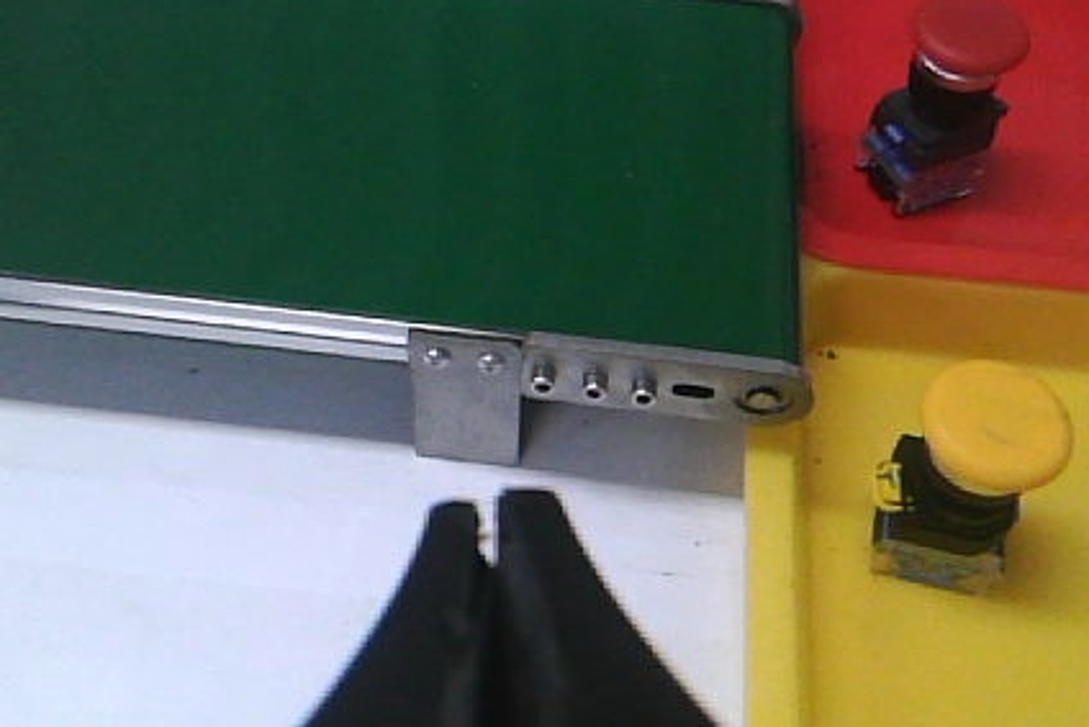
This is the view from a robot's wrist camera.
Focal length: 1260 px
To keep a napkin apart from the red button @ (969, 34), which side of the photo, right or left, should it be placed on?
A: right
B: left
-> B
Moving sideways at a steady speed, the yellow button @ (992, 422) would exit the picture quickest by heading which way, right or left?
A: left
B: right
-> B
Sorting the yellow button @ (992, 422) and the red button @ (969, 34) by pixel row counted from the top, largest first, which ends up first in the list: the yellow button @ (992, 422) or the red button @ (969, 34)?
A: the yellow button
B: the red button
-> A
